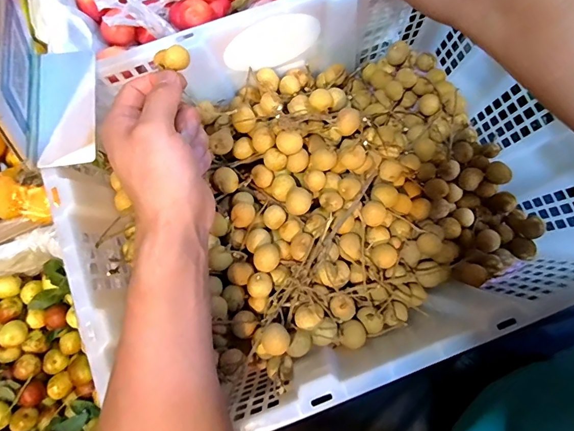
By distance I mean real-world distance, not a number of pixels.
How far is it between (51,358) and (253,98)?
447 mm

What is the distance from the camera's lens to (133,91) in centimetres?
29.6

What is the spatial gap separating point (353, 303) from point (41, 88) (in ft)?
1.161

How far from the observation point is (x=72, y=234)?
35.1 cm

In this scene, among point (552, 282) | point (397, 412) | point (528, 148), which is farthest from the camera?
point (397, 412)

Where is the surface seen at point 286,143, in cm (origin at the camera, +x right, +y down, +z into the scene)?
(0.0, -7.5, 40.6)

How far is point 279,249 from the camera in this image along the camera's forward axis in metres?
0.407

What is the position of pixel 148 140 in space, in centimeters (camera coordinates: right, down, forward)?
(-8.8, -4.9, 25.6)

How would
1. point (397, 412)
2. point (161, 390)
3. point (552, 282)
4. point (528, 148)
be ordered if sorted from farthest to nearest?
point (397, 412), point (528, 148), point (552, 282), point (161, 390)

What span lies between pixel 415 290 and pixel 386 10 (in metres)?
0.312

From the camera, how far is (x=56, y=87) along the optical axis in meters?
0.370

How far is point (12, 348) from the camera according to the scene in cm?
55.5

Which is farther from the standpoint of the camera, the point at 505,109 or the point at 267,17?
the point at 505,109

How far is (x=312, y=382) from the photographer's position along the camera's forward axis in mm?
325

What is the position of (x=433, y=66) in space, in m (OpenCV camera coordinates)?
(0.193, -0.197, 0.499)

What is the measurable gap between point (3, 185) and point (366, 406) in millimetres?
492

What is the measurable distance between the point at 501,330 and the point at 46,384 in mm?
570

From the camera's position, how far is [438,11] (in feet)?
1.097

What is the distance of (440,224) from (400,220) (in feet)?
0.168

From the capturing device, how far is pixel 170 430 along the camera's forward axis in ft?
0.858

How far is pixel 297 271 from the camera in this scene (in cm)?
39.0

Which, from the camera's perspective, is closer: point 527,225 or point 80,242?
point 80,242

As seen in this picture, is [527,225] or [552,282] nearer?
[552,282]
